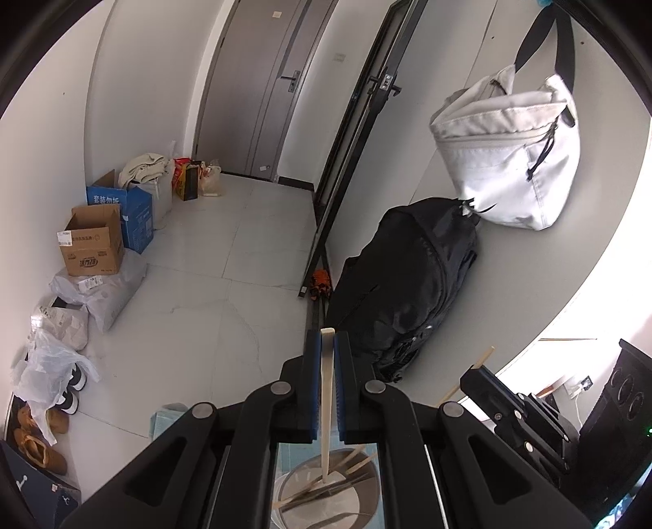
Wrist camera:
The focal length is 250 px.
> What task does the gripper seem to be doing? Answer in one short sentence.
It seems to be moving wooden sticks into or out of a round container.
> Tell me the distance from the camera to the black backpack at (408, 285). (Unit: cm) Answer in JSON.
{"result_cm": 41.4}
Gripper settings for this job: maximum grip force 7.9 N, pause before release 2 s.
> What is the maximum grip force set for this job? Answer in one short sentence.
The maximum grip force is 7.9 N.
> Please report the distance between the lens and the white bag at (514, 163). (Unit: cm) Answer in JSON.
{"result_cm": 21.7}
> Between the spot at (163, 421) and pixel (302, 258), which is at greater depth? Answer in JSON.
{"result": "pixel (302, 258)"}
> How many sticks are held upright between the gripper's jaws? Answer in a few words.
Just one stick.
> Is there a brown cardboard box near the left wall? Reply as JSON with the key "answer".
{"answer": "yes"}
